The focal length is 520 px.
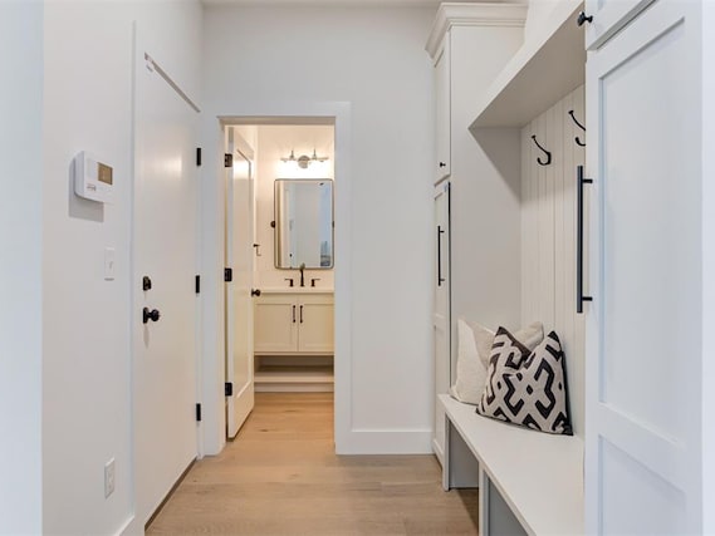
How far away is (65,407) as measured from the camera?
4.97ft

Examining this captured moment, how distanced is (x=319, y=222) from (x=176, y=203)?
7.88ft

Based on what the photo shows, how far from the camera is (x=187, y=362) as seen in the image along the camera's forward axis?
2737 mm

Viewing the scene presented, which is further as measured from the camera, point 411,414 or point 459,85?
point 411,414

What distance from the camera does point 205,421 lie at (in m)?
2.95

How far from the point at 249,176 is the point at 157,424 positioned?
2.04m

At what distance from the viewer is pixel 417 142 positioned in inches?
120

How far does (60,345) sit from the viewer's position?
1483mm

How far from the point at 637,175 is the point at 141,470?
206 centimetres

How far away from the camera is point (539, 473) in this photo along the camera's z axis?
1674mm

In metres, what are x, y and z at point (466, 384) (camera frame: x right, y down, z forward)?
(0.49, 0.53, 2.35)

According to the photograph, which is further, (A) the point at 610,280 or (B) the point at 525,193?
(B) the point at 525,193

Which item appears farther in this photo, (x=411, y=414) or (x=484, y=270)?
(x=411, y=414)

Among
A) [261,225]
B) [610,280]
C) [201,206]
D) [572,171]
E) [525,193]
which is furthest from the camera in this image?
[261,225]

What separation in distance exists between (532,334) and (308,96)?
1.84 meters

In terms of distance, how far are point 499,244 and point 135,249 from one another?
5.45 feet

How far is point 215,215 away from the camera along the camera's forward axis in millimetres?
2968

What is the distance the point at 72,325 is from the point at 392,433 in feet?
6.52

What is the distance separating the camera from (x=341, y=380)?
300 cm

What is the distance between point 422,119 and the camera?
9.97 feet

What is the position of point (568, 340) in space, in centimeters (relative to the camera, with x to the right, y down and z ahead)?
(83, 29, 204)

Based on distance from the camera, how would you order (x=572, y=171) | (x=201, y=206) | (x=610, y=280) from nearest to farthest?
(x=610, y=280) → (x=572, y=171) → (x=201, y=206)

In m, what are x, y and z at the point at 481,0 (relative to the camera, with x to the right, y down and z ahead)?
(0.69, -1.48, 2.86)
